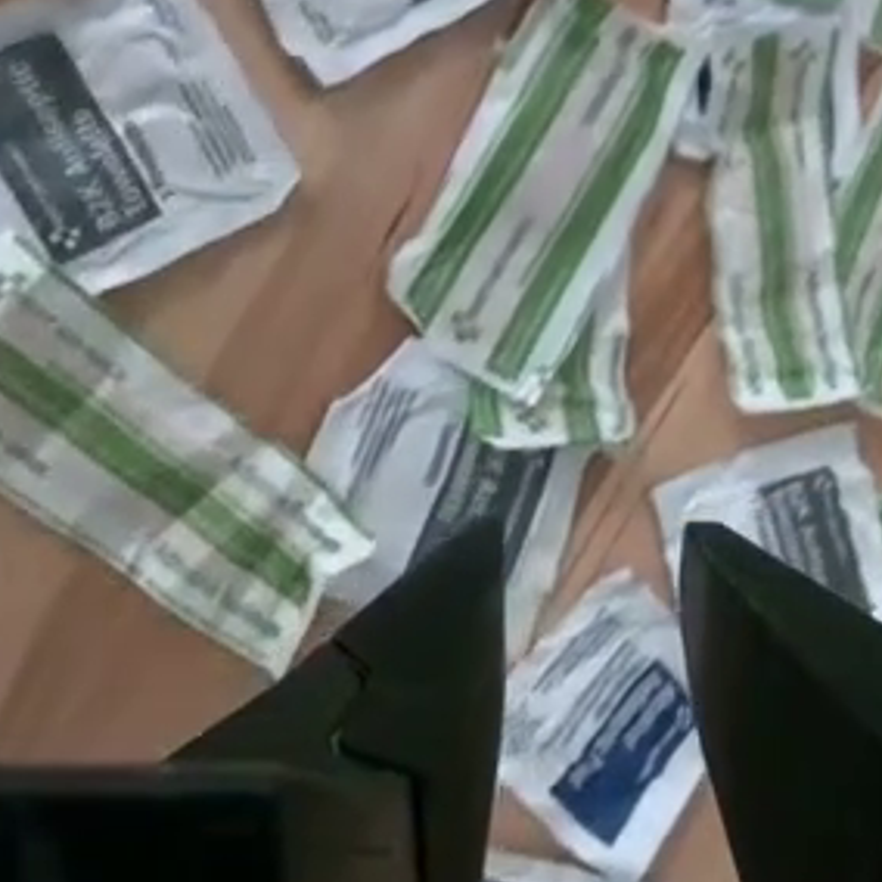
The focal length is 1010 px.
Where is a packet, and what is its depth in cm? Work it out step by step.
Location: (13, 380)
Edges: (64, 534), (184, 384)
Size in the image = √((184 - 64)² + (534 - 384)²) = 192 px
Physical size ≈ 3.3 cm
Depth = focal length · physical size / size in the image = 1010 · 3.3 / 192 = 17.4 cm
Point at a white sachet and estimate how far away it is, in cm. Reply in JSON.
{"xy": [600, 746], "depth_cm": 20.8}
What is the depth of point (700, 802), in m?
0.217
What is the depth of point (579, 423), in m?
0.202
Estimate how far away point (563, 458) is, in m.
0.204
